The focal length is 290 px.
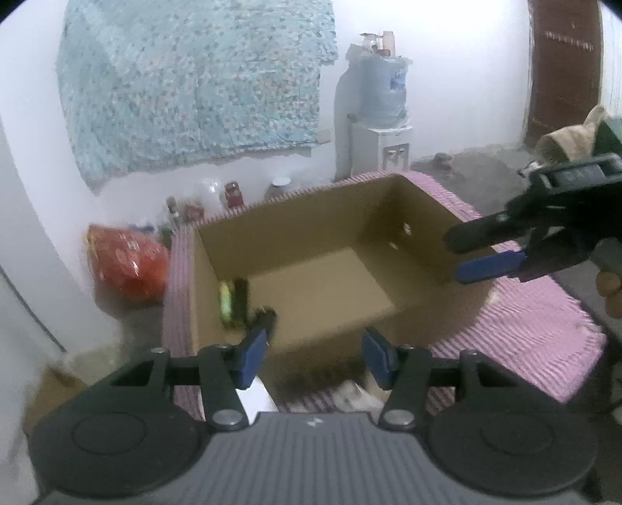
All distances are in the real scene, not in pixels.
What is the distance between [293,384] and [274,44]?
145.9 cm

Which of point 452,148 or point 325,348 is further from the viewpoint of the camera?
point 452,148

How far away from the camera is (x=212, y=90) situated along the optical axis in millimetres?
1160

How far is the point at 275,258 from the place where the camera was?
44.4 centimetres

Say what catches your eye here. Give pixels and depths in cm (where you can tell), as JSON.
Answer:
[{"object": "red bag", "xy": [124, 264], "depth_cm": 86.7}, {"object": "water dispenser", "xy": [379, 128]}, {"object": "patterned blue cloth", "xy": [194, 82], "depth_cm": 109.8}, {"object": "pink striped cloth", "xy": [525, 323], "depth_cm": 32.7}, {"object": "open cardboard box", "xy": [412, 218], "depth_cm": 40.1}]

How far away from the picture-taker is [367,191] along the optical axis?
422 millimetres

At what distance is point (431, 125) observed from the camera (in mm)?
1727

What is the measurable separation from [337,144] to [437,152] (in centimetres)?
83.5

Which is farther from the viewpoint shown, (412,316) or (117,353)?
(117,353)

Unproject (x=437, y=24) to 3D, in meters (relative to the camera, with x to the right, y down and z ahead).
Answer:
(0.802, -1.497, 1.271)

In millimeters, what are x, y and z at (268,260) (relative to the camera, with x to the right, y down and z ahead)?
(-68, 6, 441)

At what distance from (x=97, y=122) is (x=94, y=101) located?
0.370 ft

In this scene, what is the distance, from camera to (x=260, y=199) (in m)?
1.627

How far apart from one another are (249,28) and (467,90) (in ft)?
5.156

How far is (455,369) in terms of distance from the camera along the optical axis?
0.080 m

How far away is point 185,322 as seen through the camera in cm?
38.3

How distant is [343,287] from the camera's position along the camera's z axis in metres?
0.413

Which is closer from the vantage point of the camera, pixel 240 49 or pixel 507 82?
pixel 240 49
